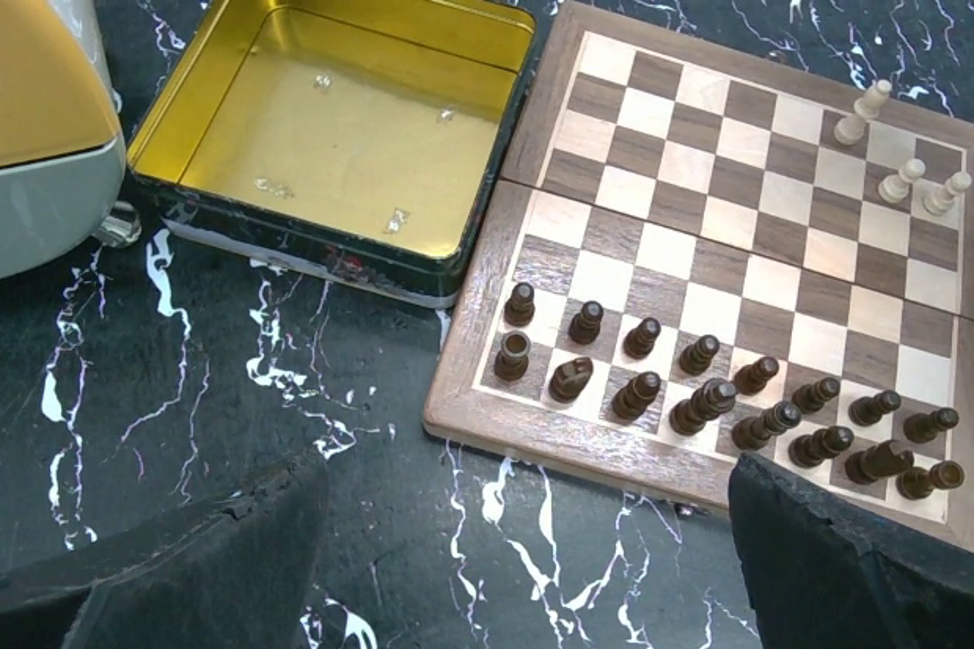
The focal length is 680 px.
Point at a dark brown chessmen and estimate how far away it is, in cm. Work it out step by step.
Pixel: (944, 475)
Edge pixels: (899, 488), (962, 468)
Apparent size = √((962 − 899)² + (488 − 468)²) = 66 px
True size ≈ 3.1 cm
Depth = focal length × true size ÷ apparent size = 680 × 3.1 ÷ 66 = 31.9 cm
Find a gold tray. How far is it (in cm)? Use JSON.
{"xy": [325, 118], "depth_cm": 40.0}
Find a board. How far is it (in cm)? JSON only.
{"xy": [685, 211], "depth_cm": 38.3}
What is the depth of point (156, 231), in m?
0.37
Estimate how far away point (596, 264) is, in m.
0.36
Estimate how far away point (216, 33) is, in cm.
37.0
